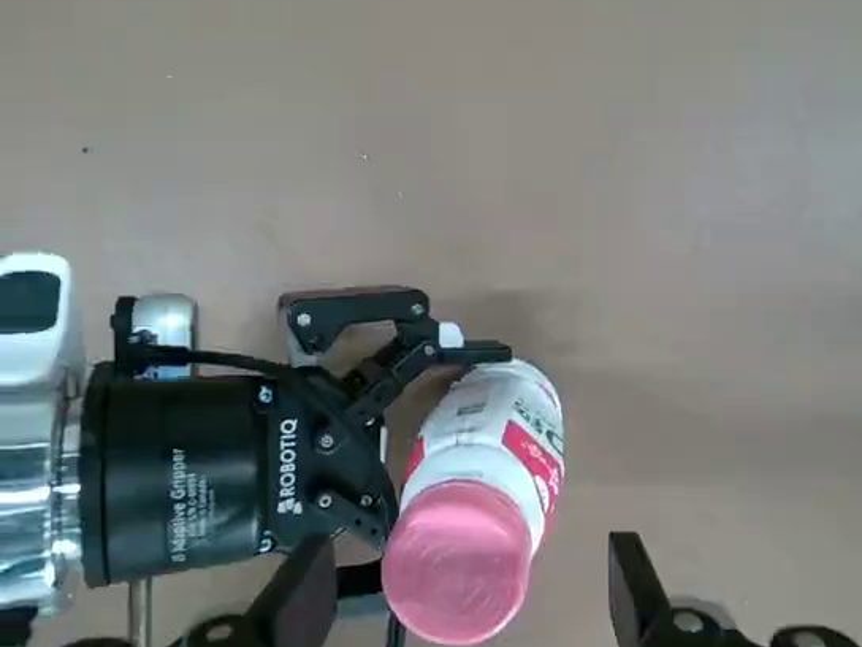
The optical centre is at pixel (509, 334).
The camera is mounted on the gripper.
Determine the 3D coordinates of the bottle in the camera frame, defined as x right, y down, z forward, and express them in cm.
(-0.7, 4.2, 18.0)
